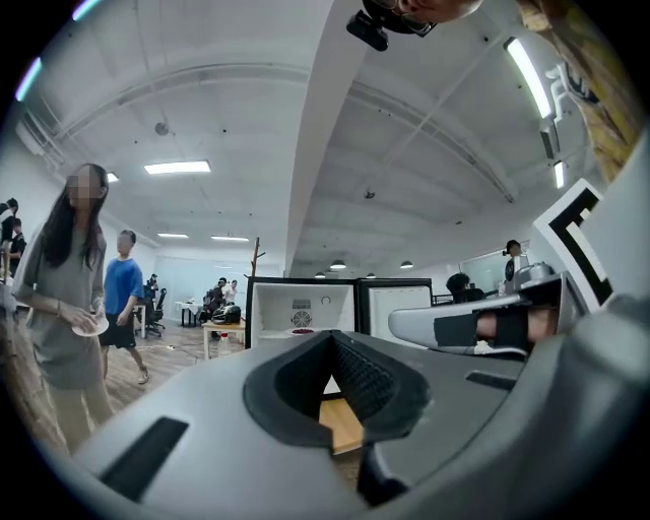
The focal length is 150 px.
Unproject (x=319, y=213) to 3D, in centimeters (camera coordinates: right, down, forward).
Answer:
(-19.7, -121.8, 408.1)

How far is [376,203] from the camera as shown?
365.0 centimetres

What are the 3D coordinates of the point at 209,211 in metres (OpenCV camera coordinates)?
(-3.475, -1.387, 3.810)

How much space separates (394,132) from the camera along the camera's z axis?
1.87 metres

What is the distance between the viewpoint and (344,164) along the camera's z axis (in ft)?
8.44

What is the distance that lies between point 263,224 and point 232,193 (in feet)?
5.36

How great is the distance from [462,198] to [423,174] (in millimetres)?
1659

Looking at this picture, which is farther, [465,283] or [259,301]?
[465,283]

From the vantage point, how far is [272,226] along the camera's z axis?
4.97 m

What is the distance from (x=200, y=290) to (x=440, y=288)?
8656mm

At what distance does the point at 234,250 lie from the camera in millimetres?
5062

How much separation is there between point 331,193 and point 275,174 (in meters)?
1.30

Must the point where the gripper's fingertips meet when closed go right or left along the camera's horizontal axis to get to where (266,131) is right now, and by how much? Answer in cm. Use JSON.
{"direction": "left", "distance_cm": 95.2}

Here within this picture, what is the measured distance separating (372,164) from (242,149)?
2.38m

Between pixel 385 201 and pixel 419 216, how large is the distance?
54.57 inches

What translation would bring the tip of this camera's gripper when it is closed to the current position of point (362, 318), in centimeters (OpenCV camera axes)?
(11.6, 15.8, 39.8)

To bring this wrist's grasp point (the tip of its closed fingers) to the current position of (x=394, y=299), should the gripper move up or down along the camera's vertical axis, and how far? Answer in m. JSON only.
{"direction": "down", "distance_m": 0.108}

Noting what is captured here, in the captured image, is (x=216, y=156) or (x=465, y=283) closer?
(x=465, y=283)

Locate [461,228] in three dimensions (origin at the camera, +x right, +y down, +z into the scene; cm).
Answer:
(451.8, -101.6, 410.5)

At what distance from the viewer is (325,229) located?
4.77m

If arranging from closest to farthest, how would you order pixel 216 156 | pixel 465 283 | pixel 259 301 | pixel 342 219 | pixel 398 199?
pixel 259 301 < pixel 465 283 < pixel 216 156 < pixel 398 199 < pixel 342 219

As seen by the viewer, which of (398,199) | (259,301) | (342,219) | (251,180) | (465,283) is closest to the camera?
(259,301)

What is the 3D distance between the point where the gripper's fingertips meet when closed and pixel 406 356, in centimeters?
5.7

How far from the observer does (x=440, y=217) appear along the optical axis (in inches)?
156.85

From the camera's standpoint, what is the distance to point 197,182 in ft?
8.74

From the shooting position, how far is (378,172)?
2.72 meters

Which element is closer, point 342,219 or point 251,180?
point 251,180
